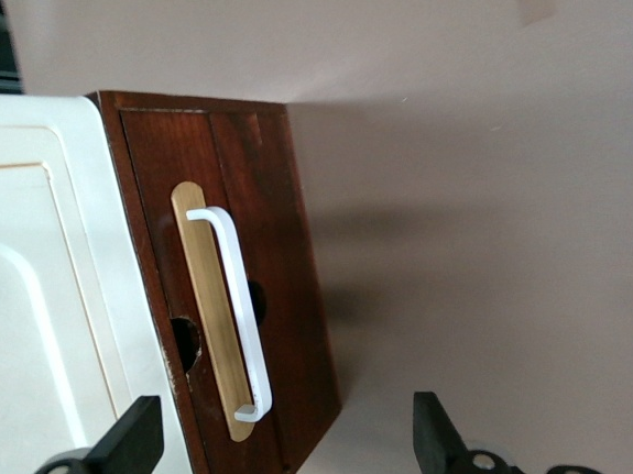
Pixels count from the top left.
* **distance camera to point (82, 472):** 10.0 cm.
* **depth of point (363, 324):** 44.9 cm.
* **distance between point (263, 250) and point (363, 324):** 14.1 cm.
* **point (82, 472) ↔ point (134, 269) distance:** 18.6 cm.
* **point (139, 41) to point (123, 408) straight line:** 42.5 cm.
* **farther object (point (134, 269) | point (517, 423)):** Point (517, 423).
